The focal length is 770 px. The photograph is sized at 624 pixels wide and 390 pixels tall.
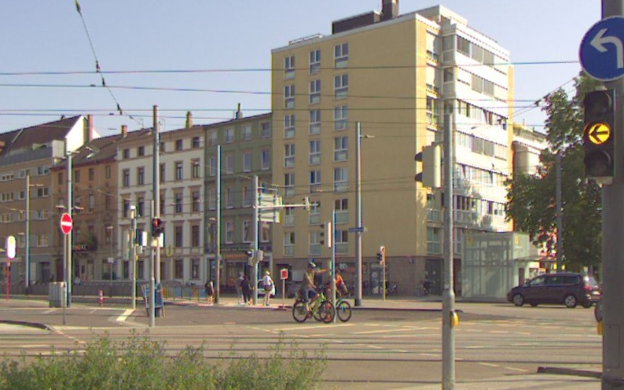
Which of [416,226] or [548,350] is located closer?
[548,350]

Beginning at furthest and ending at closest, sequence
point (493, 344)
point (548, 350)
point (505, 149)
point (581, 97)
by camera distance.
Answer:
point (505, 149), point (493, 344), point (548, 350), point (581, 97)

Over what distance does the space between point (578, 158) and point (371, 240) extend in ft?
198

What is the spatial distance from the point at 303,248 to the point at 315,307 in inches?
1865

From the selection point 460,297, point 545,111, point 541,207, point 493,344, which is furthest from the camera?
point 545,111

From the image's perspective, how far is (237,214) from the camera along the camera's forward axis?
3058 inches

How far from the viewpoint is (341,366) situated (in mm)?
11954

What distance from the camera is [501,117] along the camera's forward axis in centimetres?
7880

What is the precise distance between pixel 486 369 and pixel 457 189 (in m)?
59.1

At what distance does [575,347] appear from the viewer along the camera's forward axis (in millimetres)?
15114

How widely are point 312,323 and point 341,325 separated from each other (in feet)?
2.78

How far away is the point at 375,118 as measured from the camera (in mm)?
68841

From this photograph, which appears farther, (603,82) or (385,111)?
(385,111)

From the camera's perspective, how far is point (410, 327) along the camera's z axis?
801 inches

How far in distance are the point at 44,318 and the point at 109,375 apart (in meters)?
16.3

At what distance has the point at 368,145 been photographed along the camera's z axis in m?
69.0

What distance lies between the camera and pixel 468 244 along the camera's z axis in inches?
1993

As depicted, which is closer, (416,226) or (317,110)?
(416,226)

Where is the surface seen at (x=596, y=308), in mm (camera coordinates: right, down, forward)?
(2768, 1084, 7823)

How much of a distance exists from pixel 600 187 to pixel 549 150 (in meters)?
61.0

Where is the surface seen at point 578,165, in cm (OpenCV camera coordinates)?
(255, -25, 779)

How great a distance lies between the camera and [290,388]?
650 cm

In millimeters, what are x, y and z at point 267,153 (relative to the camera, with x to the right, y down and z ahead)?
(-4446, -3811, 75911)
